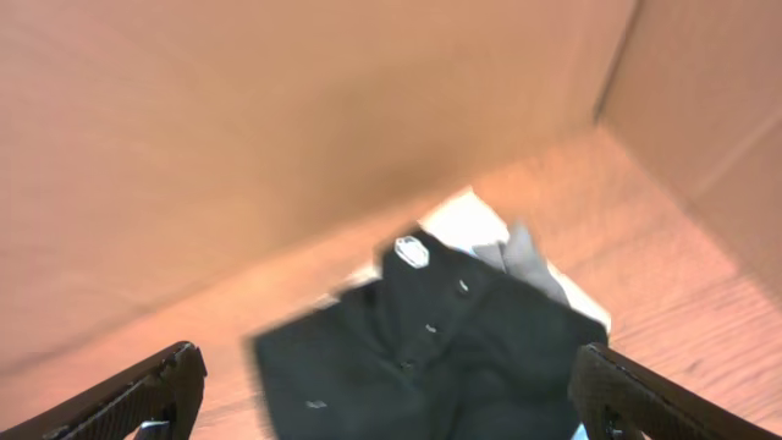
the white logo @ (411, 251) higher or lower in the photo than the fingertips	higher
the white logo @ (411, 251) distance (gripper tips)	298 millimetres
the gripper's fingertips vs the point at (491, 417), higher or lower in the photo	higher
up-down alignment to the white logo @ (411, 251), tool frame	down by 121 millimetres
